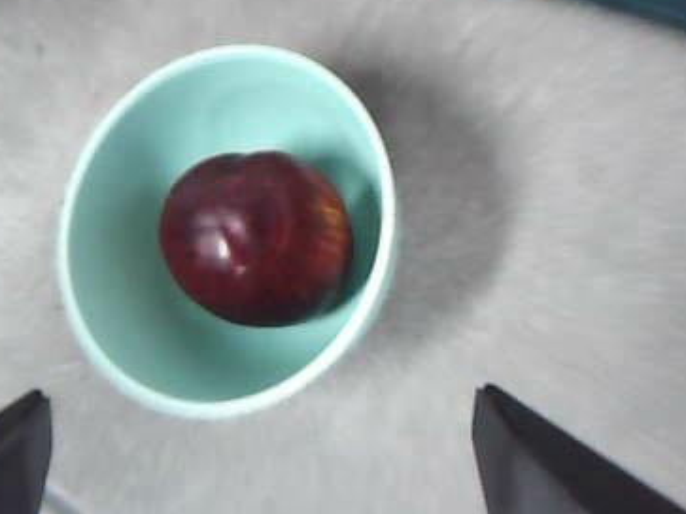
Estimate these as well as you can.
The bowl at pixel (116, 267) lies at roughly 318 millimeters from the camera.
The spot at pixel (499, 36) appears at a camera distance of 309 millimeters.
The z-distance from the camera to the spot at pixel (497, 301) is 292 millimeters.
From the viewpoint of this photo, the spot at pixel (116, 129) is 313 millimeters away.
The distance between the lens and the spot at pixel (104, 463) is 330 millimeters.
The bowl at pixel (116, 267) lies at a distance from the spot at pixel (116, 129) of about 52 millimeters.
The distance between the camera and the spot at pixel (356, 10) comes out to 330 millimeters.
